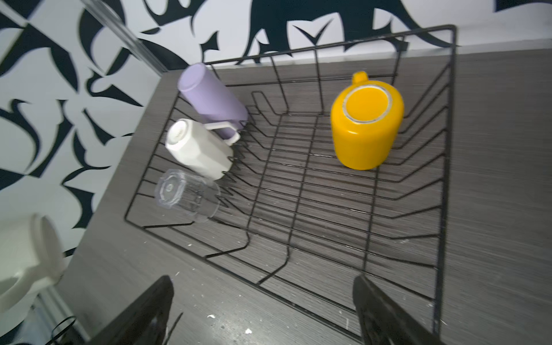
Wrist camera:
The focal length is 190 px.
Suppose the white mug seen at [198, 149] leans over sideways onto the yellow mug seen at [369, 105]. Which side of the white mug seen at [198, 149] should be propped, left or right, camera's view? Right.
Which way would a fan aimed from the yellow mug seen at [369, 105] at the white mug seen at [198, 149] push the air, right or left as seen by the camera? Left.
